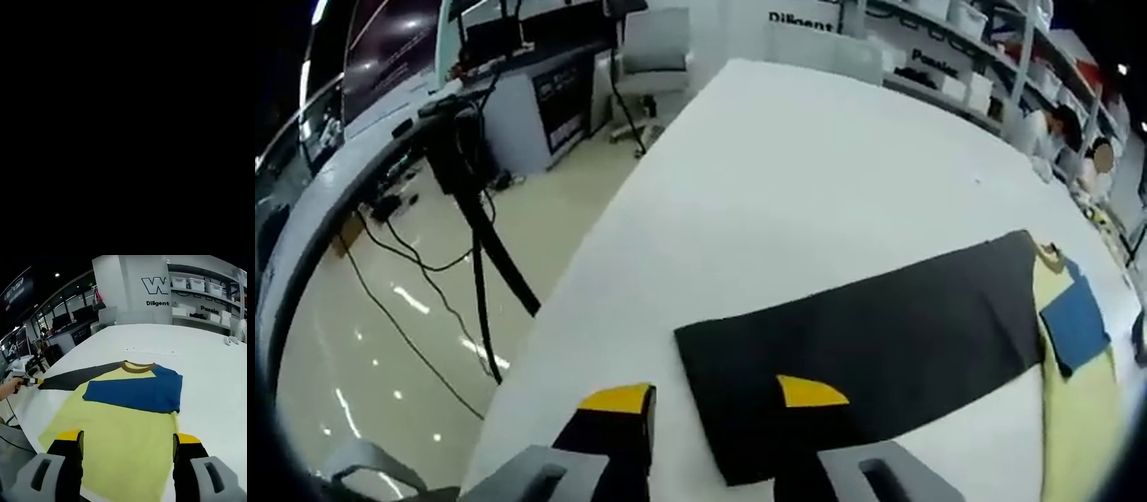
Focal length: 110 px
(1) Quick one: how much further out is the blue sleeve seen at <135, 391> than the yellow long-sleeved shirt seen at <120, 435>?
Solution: 3.6 in.
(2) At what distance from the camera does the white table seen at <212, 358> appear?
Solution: 15.2 in.
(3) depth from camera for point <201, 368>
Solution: 13.6 in.
